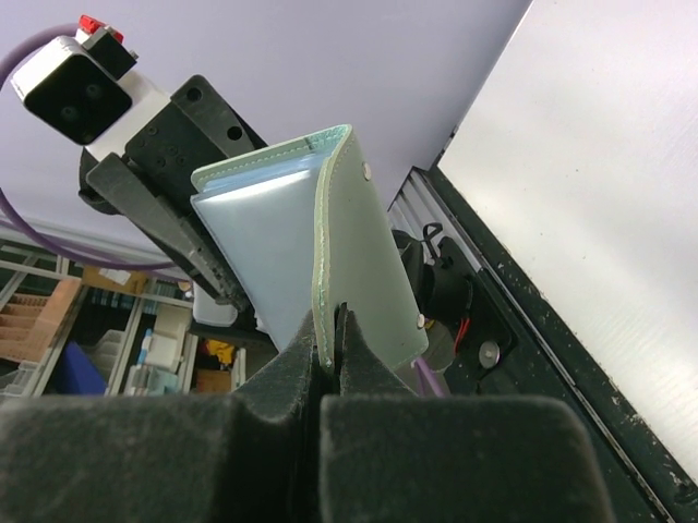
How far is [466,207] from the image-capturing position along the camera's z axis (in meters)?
0.57

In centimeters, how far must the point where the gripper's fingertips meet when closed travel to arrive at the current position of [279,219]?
4.1

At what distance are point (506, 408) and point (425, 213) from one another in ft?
2.10

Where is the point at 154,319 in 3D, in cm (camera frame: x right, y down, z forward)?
(-117.5, 33.3, 253.4)

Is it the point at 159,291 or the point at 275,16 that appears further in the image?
the point at 159,291

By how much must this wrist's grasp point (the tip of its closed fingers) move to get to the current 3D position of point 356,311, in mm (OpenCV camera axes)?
(8, -3, 0)

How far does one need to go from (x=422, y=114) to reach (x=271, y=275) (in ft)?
1.90

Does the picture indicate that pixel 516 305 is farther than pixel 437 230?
No

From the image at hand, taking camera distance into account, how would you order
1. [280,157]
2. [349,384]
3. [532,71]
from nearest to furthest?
[349,384], [280,157], [532,71]

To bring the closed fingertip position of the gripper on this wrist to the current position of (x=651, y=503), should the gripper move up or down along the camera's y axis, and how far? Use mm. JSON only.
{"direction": "down", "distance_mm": 146}

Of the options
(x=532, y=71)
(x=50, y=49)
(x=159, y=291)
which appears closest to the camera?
(x=50, y=49)

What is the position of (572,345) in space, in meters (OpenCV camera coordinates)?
(0.195, 0.073, 0.377)

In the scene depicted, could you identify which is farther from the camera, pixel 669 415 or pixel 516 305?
pixel 516 305

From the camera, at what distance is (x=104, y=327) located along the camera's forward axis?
2.39 m

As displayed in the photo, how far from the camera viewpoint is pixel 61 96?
21.6 cm

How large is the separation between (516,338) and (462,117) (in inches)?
15.07

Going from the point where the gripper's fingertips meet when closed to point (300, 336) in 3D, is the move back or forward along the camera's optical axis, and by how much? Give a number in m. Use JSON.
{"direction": "back", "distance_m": 0.033}

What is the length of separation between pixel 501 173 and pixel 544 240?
0.12 meters

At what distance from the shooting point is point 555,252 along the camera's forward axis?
415 millimetres

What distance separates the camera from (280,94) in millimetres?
619

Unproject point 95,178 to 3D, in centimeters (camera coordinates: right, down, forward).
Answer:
(-13.4, -4.5, 22.1)

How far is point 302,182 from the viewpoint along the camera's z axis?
5.74 inches

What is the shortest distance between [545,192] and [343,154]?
374 millimetres

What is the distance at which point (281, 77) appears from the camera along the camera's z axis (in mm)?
606

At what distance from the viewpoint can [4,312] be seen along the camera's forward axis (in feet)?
6.94

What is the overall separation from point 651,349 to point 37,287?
9.126 feet

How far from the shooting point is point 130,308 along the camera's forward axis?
2.56 metres
